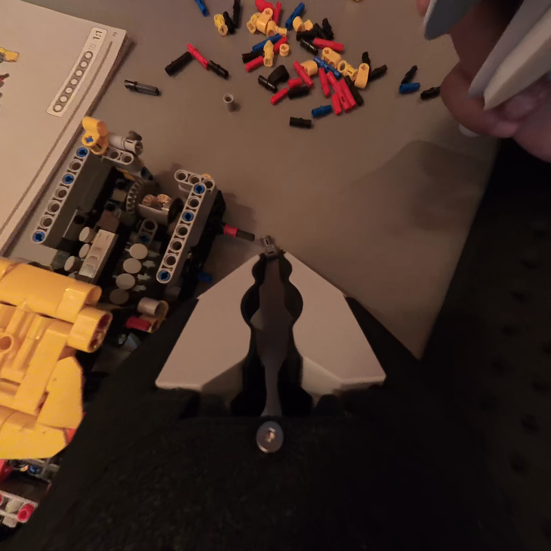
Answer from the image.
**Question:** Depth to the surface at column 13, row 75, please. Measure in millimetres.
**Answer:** ~173 mm

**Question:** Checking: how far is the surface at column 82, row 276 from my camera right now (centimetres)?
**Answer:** ~10.7 cm

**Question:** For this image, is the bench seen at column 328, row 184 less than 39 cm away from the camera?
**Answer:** yes

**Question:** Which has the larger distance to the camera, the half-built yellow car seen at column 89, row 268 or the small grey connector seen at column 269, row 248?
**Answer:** the small grey connector

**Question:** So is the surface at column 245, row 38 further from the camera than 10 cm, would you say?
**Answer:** yes

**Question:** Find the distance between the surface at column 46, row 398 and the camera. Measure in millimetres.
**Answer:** ~80 mm

